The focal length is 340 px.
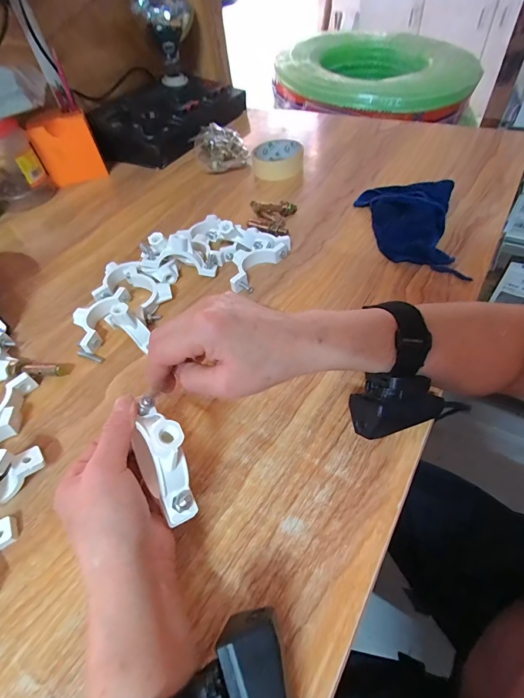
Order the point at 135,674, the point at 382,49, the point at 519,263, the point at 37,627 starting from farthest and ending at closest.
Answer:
the point at 382,49, the point at 519,263, the point at 37,627, the point at 135,674

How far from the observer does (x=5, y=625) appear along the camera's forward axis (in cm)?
22.5

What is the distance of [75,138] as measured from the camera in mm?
602

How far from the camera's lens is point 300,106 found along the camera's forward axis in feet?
2.850

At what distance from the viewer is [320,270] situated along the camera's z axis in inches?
16.54

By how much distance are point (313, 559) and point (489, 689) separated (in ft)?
0.788

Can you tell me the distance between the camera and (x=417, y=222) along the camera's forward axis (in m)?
0.406

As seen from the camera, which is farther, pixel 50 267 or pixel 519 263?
pixel 519 263

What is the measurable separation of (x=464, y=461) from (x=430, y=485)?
70.0 cm

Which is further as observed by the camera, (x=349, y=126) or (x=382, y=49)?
(x=382, y=49)

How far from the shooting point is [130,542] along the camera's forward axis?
0.183 m

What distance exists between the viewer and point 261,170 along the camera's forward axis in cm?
57.6

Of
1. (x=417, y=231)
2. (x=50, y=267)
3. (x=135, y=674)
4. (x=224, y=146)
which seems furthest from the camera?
(x=224, y=146)

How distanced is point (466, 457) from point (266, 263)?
97.6 centimetres

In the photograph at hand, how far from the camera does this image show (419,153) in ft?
1.973

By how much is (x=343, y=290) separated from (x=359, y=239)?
0.324ft

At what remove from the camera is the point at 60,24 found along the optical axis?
2.126 feet

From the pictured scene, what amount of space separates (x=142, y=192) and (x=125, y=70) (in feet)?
1.254

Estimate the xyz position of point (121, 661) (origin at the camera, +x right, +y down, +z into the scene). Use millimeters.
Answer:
(-64, 143, 156)

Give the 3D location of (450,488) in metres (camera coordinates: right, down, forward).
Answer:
(0.269, 0.200, 0.490)

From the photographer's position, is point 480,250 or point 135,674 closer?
point 135,674

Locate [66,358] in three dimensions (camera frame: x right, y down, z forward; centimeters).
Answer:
(-21.1, 1.0, 36.9)

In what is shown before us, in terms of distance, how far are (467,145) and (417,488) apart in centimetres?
57.2
